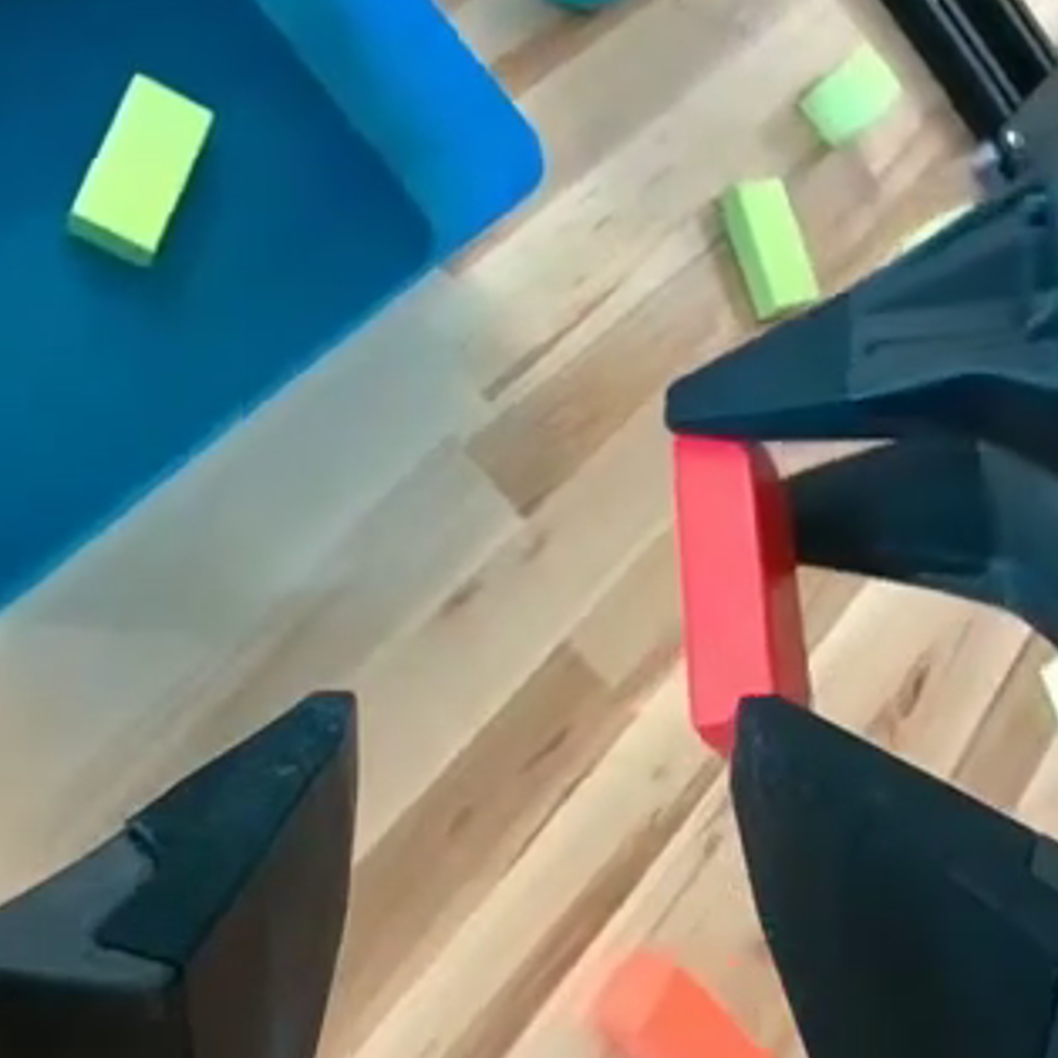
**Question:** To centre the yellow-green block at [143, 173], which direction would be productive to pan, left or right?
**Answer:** left

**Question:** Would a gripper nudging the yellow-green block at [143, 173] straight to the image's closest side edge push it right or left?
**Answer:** left

